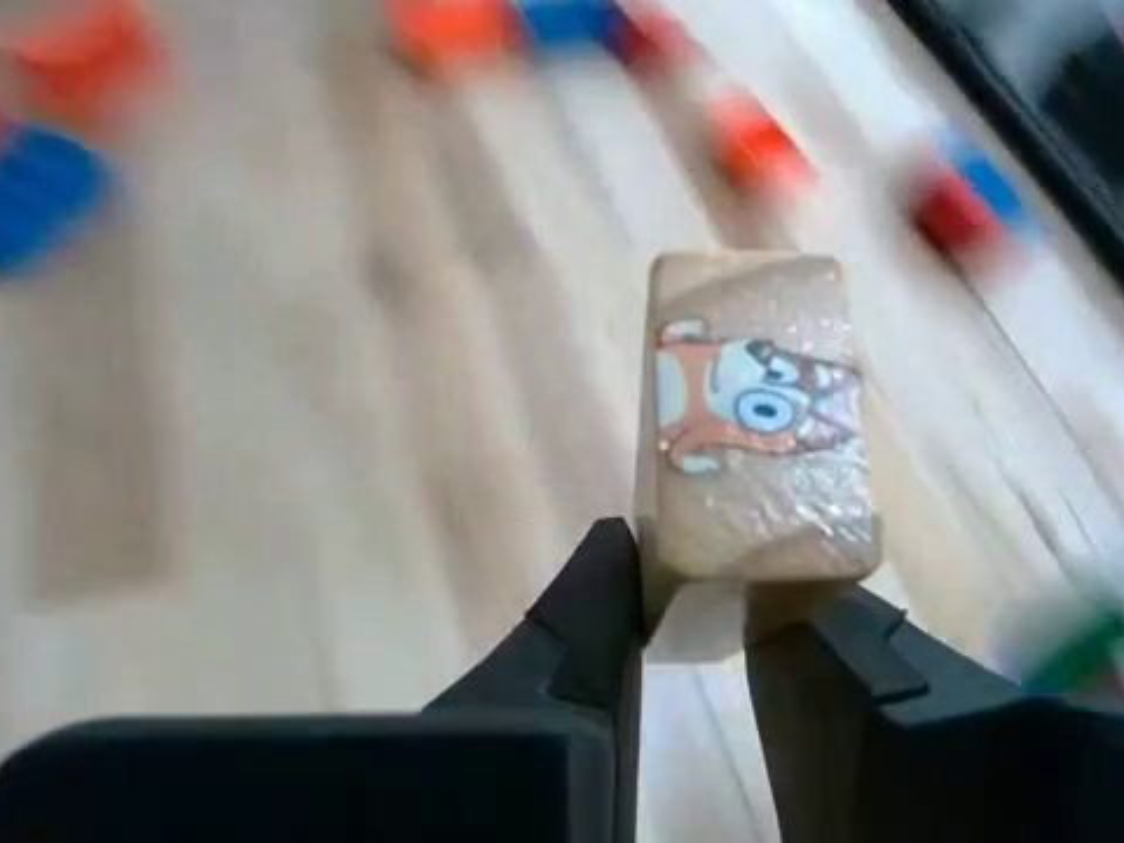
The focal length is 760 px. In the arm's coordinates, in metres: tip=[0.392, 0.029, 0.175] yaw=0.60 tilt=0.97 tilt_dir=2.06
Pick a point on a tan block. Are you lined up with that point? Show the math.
Tan block: at (762, 417)
Where the gripper would land if it went straight down: (694, 555)
Offset right in the picture ≈ -0.003 m
Offset up in the picture ≈ -0.005 m (measured in the arm's xy plane; from this camera angle, the point appears above the landing spot)
Picture right, in the arm's axes = (cos(yaw), sin(yaw)) = (cos(0.60), sin(0.60)) = (0.825, 0.565)
Picture up, in the arm's axes = (-sin(yaw), cos(yaw)) = (-0.565, 0.825)
Move = offset right × picture right + offset up × picture up = -0.003 × (0.825, 0.565) + (-0.005) × (-0.565, 0.825) = (0.000, -0.006) m
New position = tip + move = (0.392, 0.029) + (0.000, -0.006) = (0.392, 0.023) m
Distance to move = √(0.000² + (-0.006)²) = 0.006 m
Lined up (within 0.02 m)? 0.006 < 0.02, so yes
